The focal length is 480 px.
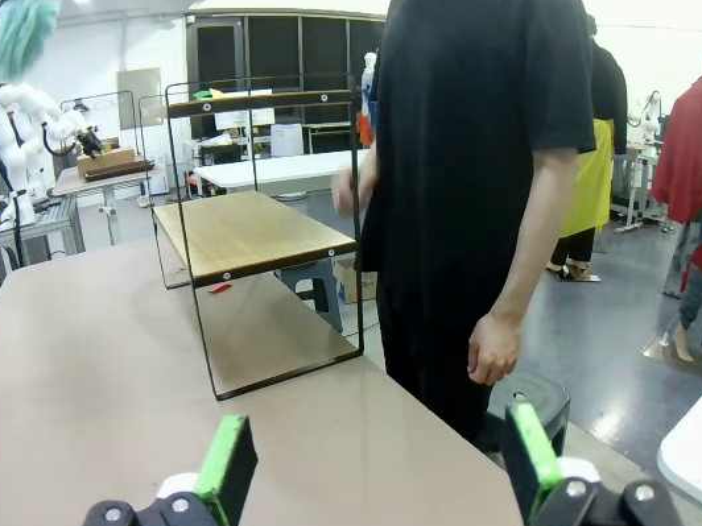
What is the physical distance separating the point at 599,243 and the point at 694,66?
8.741ft

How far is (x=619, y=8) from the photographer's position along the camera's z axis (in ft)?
14.430

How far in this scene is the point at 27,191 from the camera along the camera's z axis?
6.918 feet

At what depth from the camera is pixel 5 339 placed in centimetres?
68.4

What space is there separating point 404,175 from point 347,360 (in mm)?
316

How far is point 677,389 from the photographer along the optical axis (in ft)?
5.602

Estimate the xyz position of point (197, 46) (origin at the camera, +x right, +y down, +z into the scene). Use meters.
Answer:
(-2.082, -2.947, 5.756)

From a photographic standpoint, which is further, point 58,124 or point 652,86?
point 652,86

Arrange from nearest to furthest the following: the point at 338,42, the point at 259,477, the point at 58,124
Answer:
the point at 259,477
the point at 58,124
the point at 338,42

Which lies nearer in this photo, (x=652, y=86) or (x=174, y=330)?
(x=174, y=330)

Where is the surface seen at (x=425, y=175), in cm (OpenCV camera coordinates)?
(11.0, -13.0, 69.0)

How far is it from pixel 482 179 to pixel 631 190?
412.6 centimetres

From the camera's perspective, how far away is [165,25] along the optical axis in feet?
18.029

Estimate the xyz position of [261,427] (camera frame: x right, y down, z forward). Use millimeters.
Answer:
(-100, 183, 500)

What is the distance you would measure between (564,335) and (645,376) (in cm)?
51.8

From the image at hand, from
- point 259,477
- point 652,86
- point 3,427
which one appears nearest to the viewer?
point 259,477

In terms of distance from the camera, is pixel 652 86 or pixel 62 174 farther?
pixel 652 86

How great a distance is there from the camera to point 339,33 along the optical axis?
6.577m

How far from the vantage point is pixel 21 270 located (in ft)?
3.334

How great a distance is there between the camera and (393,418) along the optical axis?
51.0cm

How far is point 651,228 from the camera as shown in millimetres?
3999

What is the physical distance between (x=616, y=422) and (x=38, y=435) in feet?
6.098

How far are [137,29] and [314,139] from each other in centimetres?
304.8
